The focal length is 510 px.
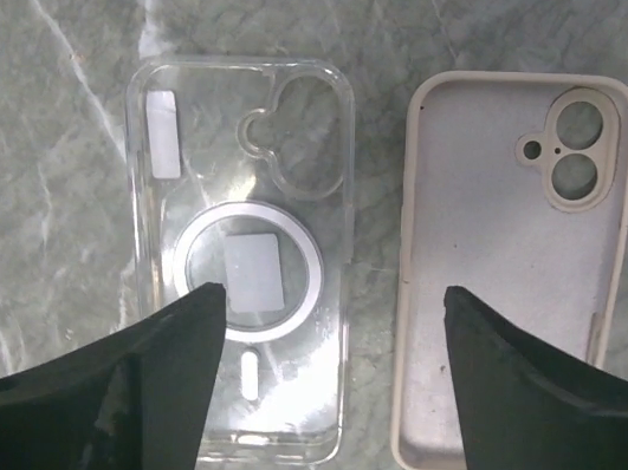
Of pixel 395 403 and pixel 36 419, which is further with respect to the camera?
pixel 395 403

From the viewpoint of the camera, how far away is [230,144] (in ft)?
0.60

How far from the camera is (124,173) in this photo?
0.616 feet

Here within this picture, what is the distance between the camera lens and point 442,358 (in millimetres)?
193

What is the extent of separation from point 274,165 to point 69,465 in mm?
126

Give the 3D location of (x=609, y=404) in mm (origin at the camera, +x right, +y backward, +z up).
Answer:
(38, -63, -22)

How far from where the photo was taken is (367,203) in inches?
7.22

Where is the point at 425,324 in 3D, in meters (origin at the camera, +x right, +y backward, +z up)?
(0.042, -0.190, -0.033)

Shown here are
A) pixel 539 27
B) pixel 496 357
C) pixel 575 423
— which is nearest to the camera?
pixel 575 423

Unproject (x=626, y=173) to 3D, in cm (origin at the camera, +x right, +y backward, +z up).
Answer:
(10.8, -16.9, 2.1)

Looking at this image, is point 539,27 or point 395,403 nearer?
point 539,27

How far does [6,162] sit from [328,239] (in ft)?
0.39

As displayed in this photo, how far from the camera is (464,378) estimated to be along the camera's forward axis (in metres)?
0.12

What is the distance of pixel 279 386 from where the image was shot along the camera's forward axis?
20.4 centimetres

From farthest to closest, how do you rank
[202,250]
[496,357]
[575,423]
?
[202,250] → [496,357] → [575,423]

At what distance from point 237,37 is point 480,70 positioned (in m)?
0.08

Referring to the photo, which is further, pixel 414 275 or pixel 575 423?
pixel 414 275

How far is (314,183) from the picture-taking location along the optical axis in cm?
18.3

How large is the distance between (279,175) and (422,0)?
76 millimetres

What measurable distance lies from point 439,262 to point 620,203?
0.07m

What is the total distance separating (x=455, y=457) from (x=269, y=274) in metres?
0.11

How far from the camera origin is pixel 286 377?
203mm

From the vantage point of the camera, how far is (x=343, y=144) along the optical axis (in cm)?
17.9
